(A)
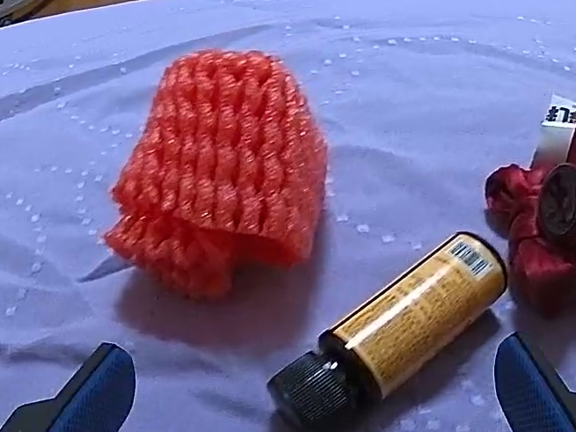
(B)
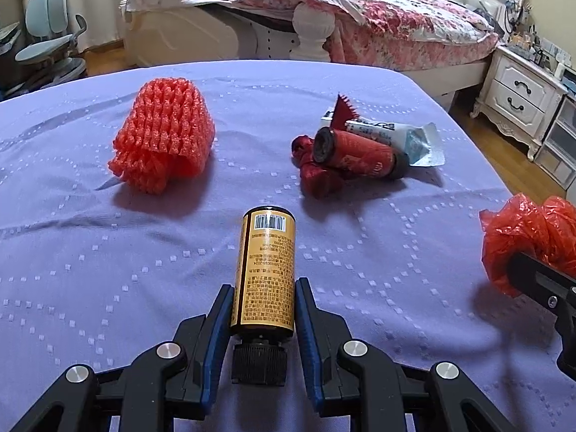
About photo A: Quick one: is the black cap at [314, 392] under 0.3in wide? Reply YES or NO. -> NO.
